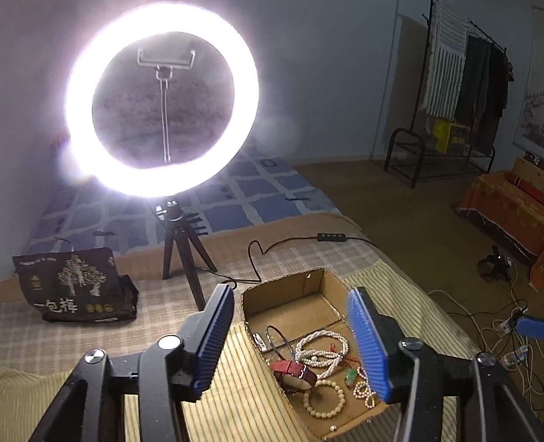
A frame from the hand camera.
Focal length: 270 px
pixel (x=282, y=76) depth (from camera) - 5 feet.
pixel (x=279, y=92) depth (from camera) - 5 feet.
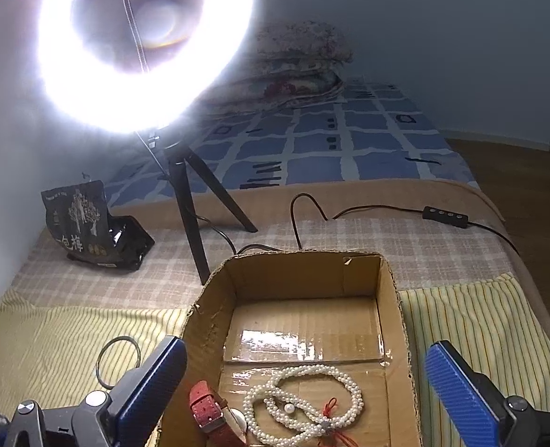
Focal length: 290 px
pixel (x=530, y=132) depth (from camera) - 4 feet.
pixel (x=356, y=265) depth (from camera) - 1 foot.
